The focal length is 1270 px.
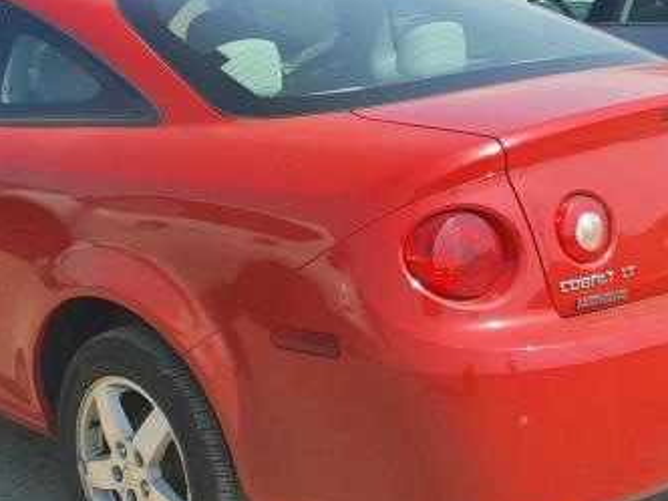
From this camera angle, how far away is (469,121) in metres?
2.65

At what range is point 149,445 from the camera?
9.88 feet

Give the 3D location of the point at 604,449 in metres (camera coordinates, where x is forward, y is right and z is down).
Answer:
(2.55, 0.53, 0.39)

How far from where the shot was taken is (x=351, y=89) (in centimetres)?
299

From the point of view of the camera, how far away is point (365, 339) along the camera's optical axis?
2466 millimetres

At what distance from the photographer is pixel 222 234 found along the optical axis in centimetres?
271

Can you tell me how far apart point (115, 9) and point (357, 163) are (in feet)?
3.33

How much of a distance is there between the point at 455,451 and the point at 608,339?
0.38 metres

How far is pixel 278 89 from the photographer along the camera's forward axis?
2972 millimetres

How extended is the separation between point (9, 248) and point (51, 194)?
0.76ft

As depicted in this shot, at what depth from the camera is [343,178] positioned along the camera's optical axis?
2565 millimetres

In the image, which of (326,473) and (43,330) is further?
(43,330)

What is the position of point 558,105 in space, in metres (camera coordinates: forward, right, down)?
(2.74, 0.48, -0.31)

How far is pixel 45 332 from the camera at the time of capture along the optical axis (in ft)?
10.6

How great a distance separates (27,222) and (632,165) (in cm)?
150

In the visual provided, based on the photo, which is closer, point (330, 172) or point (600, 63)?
point (330, 172)

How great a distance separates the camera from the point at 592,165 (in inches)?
103

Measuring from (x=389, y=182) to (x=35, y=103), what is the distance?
1277mm

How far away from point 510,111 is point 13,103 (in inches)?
56.9

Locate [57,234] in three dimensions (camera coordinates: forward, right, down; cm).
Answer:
(311, -69, -4)
